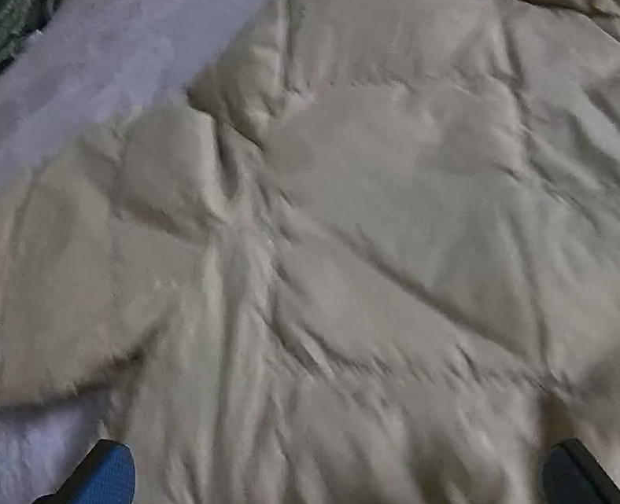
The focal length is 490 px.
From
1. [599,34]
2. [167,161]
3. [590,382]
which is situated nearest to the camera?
[590,382]

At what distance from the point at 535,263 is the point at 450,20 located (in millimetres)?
116

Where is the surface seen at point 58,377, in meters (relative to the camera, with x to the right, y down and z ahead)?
(-0.114, 0.053, 0.191)

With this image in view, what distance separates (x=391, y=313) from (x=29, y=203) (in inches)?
9.05

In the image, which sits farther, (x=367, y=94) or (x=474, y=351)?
(x=367, y=94)

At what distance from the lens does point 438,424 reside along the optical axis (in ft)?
0.430

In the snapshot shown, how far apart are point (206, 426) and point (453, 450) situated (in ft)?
0.282

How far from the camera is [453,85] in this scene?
0.591ft

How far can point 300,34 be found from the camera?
0.690 ft

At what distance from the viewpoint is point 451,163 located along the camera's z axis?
16.8 centimetres

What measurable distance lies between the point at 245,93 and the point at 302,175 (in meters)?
0.058

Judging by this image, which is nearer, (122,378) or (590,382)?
(590,382)

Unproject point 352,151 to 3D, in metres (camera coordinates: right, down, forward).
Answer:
(0.016, -0.039, 0.185)

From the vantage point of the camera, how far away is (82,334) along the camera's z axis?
19.5 cm

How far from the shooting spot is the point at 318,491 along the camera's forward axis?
13.6 centimetres

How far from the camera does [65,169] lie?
0.841 ft

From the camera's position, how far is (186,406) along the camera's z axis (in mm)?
167

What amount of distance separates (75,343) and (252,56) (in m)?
0.155

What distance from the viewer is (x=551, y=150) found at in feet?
0.513

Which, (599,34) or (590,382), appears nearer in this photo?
(590,382)

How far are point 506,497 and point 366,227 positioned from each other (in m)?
0.101

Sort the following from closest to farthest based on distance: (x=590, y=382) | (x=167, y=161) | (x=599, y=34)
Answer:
1. (x=590, y=382)
2. (x=599, y=34)
3. (x=167, y=161)

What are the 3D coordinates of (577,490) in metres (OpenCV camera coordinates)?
(0.055, 0.048, 0.080)
